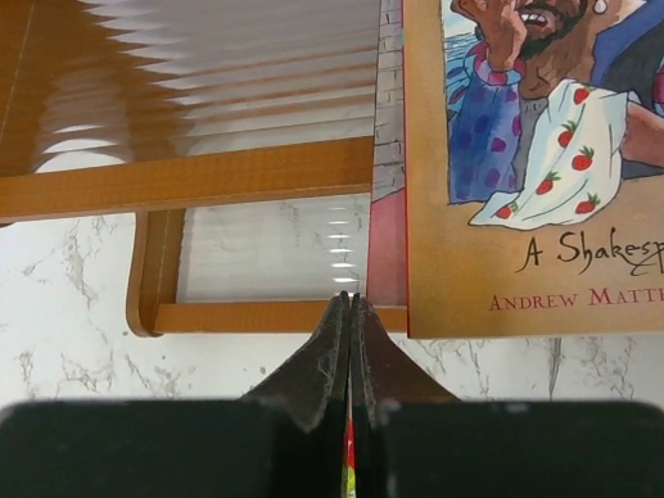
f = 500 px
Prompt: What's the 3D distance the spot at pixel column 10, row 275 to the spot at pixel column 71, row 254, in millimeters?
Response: Approximately 62mm.

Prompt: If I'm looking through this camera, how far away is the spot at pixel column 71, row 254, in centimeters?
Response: Approximately 42.3cm.

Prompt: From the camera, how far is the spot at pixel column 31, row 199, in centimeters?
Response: Approximately 23.1cm.

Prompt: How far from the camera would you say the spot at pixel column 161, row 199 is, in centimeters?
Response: Approximately 20.9cm.

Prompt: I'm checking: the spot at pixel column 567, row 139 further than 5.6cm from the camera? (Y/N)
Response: Y.

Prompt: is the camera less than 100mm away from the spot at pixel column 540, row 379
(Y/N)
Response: N.

